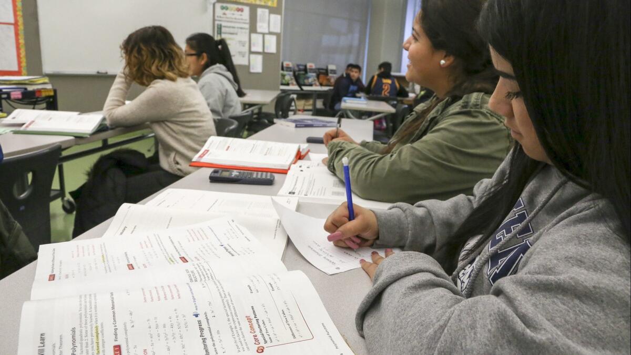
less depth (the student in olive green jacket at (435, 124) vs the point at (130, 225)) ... the point at (130, 225)
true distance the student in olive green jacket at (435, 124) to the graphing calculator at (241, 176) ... 0.49 meters
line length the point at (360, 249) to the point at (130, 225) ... 0.44 meters
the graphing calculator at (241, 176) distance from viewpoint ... 1.53 meters
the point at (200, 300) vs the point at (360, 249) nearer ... the point at (200, 300)
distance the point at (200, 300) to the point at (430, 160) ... 0.66 meters
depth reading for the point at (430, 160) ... 1.36 meters
